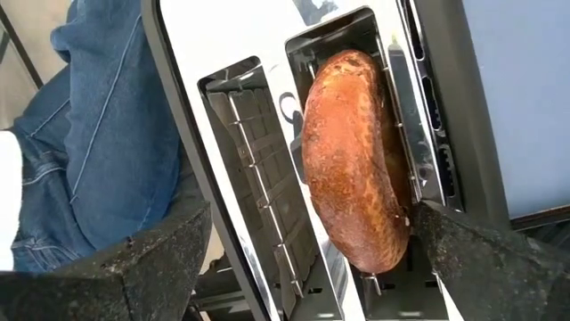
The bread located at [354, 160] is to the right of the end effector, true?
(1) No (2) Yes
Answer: (2) Yes
